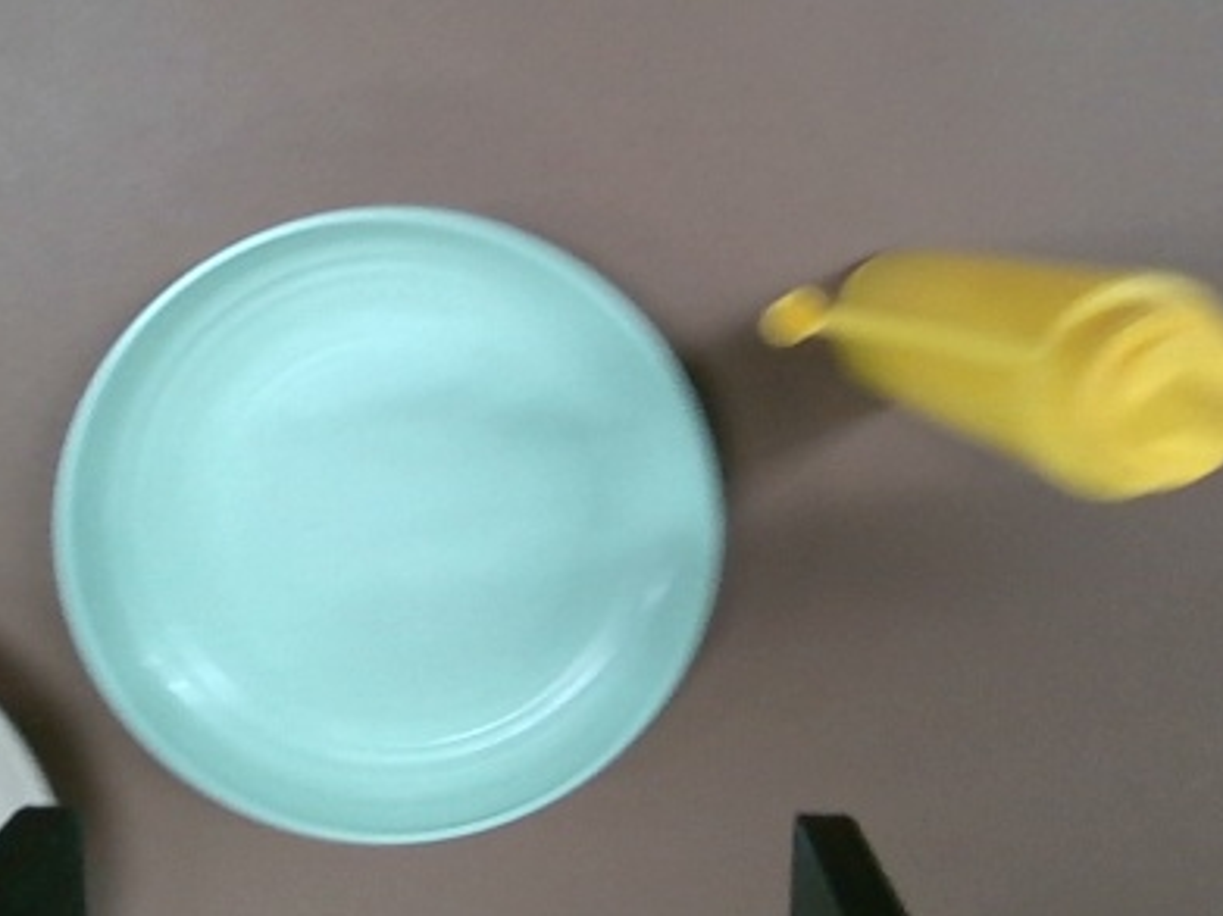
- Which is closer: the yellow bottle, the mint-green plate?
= yellow bottle
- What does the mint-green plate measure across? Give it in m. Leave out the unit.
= 0.200
